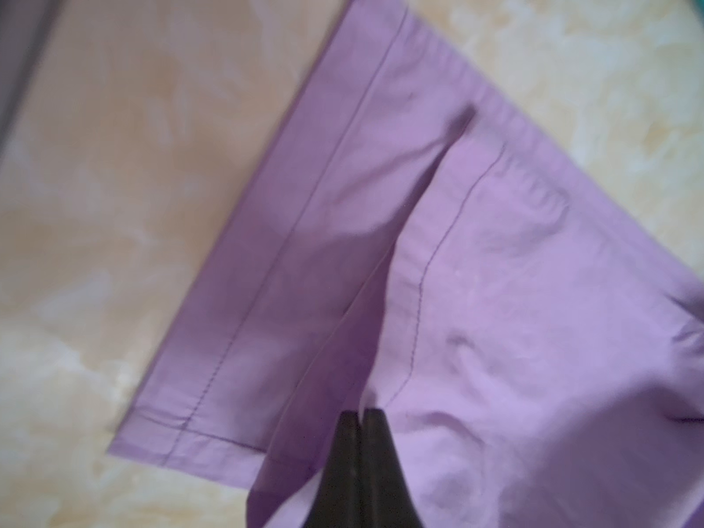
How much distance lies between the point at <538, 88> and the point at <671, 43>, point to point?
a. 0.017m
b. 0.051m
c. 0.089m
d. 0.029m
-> c.
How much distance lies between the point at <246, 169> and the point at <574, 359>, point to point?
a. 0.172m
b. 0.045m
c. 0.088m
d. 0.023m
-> a.
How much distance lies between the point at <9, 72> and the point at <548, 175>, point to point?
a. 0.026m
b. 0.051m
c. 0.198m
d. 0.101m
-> c.
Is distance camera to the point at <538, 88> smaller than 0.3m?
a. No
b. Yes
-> b.
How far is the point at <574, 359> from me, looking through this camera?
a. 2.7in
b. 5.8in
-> b.
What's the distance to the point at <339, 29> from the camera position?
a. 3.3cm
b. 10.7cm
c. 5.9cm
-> b.
